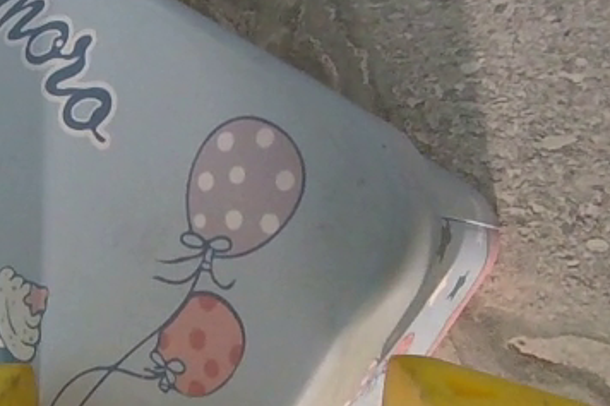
Question: Imagine arms parked at each side of the frame. Which arm, left or right, would need to stretch less to reach the tin lid @ x=86, y=242?
Answer: left

Question: Suppose a toy car drives from the tin lid @ x=86, y=242 straight to the photo's left side. Does it have to cross the middle of the photo?
Answer: no

